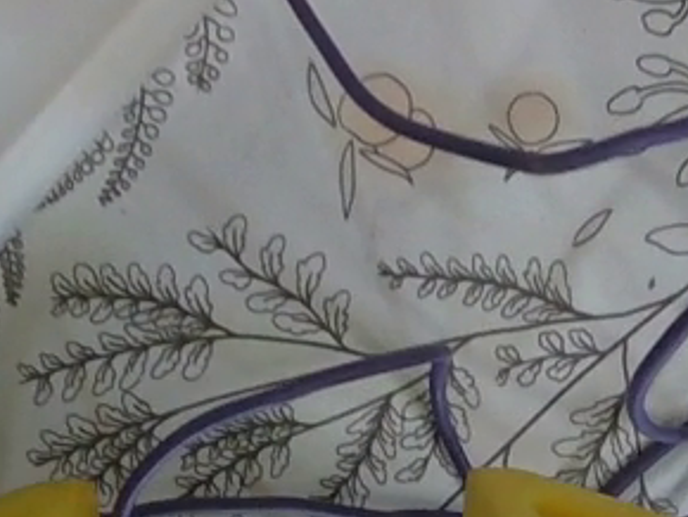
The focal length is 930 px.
Input: Has the surface at (376, 444) got more than 0.2 m of space between it and the camera? Return a boolean.
Output: False
Input: Has the surface at (96, 55) got more than 0.2 m of space between it and the camera? Return a boolean.
Output: False
Input: Has the surface at (274, 5) got more than 0.2 m of space between it and the camera? Return a boolean.
Output: False
